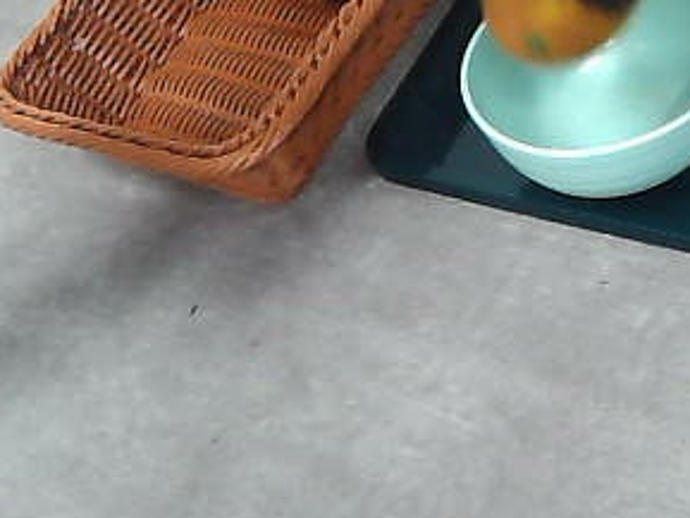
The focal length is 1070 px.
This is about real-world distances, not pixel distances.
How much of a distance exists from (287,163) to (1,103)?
0.159 metres

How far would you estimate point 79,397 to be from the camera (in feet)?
1.695

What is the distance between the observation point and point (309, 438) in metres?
0.453

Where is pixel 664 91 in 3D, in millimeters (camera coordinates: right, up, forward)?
(144, 75, 478)

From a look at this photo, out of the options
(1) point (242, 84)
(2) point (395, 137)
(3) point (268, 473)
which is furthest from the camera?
(1) point (242, 84)

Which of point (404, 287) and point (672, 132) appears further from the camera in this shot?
point (404, 287)

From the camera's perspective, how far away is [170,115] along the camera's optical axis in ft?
2.001

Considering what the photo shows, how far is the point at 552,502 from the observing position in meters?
0.393

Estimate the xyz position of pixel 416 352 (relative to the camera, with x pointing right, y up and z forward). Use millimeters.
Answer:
(31, -40, 460)

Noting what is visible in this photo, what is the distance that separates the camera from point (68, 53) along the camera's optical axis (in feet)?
1.994

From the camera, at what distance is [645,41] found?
48.2 cm

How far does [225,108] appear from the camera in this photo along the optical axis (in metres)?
0.596

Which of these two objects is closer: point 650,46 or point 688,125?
point 688,125

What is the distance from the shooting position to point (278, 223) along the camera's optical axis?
53.9 centimetres

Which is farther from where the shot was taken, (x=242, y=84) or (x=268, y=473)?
(x=242, y=84)

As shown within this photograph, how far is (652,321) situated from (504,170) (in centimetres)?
11.1

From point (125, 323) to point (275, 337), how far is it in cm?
8.5

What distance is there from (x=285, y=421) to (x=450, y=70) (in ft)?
0.678

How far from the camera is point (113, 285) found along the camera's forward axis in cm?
55.6

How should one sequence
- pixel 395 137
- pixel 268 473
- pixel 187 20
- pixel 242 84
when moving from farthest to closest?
pixel 187 20, pixel 242 84, pixel 395 137, pixel 268 473

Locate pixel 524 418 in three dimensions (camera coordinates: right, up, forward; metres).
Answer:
(0.071, -0.063, 0.419)

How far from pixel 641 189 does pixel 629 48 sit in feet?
0.276

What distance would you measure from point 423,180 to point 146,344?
0.502 ft
